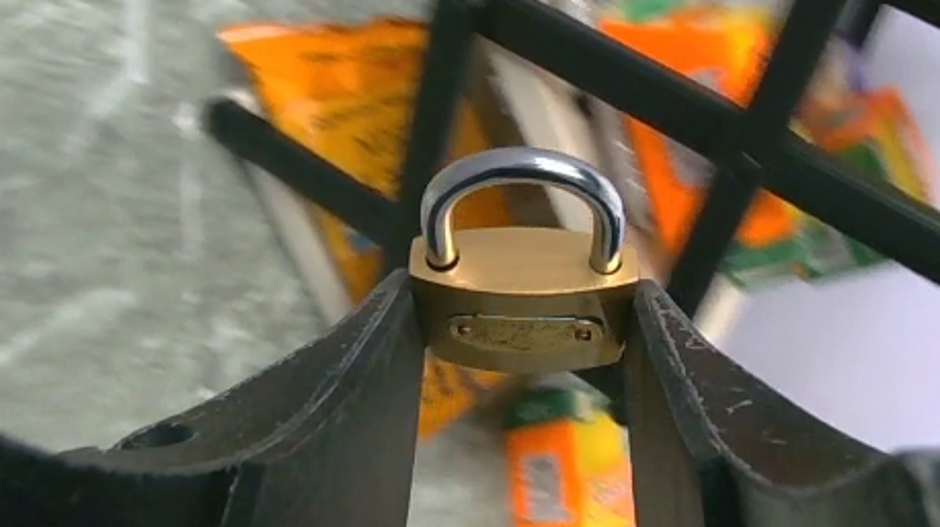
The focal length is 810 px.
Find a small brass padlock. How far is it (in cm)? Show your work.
Position in the image: (518, 300)
Endpoints: (411, 260), (637, 260)
Span in pixels = 637 − 411 = 226 px
Physical span ≈ 3.8 cm
Distance = focal length × physical span / span in pixels = 810 × 3.8 / 226 = 13.6 cm
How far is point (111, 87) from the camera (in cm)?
44.7
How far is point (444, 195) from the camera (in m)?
0.120
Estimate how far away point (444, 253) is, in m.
0.129
